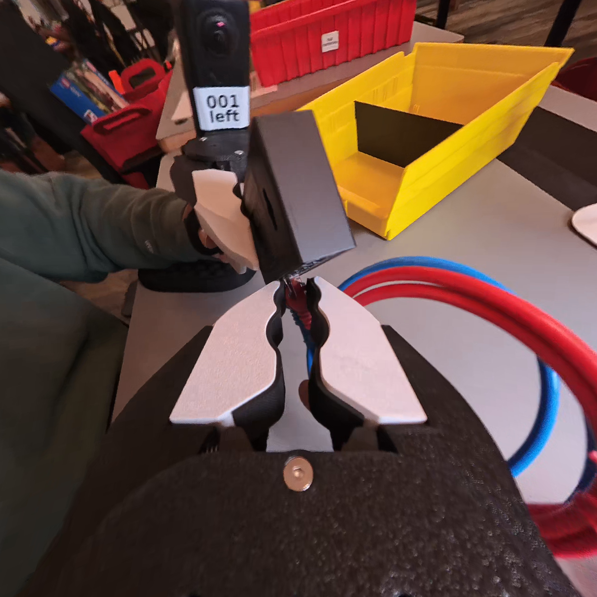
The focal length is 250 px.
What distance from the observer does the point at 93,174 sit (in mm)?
2545

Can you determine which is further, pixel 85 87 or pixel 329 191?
pixel 85 87

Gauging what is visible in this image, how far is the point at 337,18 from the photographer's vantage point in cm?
56.6

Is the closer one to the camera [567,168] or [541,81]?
[541,81]

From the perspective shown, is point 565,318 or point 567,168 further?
point 567,168

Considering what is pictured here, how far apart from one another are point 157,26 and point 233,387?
373.3 centimetres

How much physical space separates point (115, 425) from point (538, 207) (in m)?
0.437

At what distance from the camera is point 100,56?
292.0 cm

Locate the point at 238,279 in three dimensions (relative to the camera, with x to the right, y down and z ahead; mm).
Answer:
(-78, -25, 321)

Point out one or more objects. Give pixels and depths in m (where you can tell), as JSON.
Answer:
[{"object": "blue cord", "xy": [546, 404]}, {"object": "yellow bin", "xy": [468, 161], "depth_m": 0.308}, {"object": "switch", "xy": [297, 187], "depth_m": 0.092}, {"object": "red ethernet plug", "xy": [295, 298], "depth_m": 0.134}, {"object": "red bin", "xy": [323, 39], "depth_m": 0.588}]

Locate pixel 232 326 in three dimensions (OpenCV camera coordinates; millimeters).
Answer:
(-25, 10, 94)

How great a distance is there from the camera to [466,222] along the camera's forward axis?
1.024ft

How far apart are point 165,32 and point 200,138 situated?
3.531 m

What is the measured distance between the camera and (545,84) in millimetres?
300

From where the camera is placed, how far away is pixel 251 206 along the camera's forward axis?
127 millimetres

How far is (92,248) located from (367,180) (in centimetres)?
40.3

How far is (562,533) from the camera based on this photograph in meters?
0.079

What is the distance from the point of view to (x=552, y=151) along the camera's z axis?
0.350 metres
